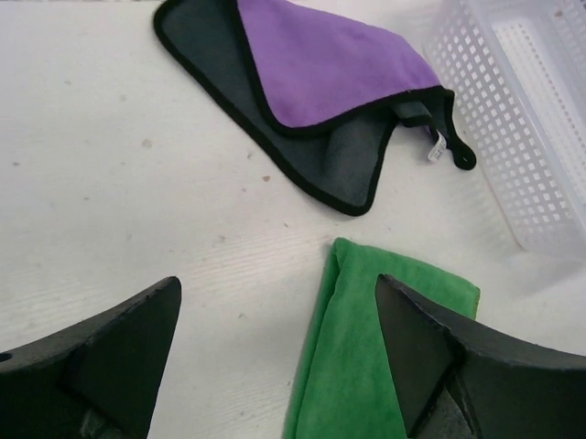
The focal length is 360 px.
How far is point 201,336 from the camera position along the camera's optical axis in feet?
0.952

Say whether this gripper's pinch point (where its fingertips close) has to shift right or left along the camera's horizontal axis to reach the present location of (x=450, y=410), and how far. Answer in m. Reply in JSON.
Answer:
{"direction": "right", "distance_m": 0.043}

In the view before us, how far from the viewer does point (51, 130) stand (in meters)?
0.290

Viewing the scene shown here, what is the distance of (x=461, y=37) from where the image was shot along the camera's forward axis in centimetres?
35.0

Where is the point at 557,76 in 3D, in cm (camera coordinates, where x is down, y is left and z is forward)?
(-19.8, -35.0, 47.9)

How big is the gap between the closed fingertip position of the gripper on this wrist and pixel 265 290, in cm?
17.0

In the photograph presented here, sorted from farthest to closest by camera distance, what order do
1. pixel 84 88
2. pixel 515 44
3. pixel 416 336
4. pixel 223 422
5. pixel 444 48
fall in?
pixel 515 44 > pixel 444 48 > pixel 84 88 > pixel 223 422 > pixel 416 336

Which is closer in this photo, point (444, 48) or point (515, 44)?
point (444, 48)

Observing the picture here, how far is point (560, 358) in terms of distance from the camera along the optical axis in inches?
2.64

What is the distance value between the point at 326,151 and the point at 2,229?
10.67 inches

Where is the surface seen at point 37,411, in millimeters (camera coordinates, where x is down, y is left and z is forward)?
(35, 48, 65)

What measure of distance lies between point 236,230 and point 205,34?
0.193 meters

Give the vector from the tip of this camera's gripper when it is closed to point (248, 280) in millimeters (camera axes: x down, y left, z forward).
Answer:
(26, 36, 162)

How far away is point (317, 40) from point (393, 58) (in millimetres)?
78

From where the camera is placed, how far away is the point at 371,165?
357 millimetres

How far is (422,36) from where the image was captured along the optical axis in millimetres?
427

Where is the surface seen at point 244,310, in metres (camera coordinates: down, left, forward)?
(0.075, 0.047, 0.304)

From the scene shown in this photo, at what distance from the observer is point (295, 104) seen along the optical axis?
343 mm

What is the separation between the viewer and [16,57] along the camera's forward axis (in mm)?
294

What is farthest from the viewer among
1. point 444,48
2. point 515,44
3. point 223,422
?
point 515,44

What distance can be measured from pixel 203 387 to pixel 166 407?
0.030 metres

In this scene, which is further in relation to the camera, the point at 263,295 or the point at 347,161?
the point at 347,161

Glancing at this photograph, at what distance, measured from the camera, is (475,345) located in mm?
78

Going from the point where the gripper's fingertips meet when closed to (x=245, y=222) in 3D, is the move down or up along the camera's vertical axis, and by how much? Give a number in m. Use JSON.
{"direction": "up", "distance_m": 0.024}

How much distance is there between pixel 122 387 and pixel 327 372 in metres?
0.233

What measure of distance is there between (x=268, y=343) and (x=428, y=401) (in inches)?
8.83

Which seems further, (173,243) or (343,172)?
(343,172)
